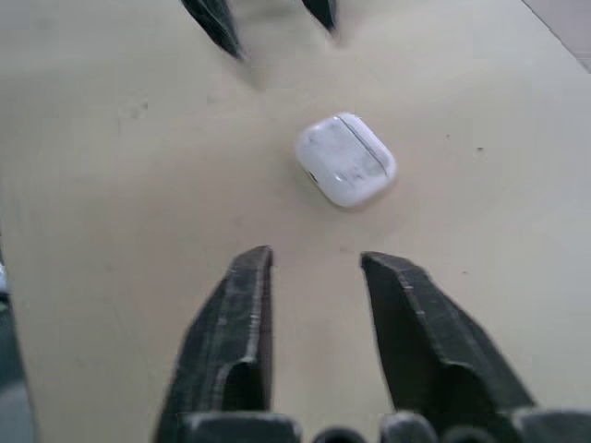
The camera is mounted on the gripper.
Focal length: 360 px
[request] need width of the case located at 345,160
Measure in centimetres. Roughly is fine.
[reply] About 4 centimetres across.
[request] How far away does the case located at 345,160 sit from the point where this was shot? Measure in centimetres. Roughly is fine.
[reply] Looks like 20 centimetres.
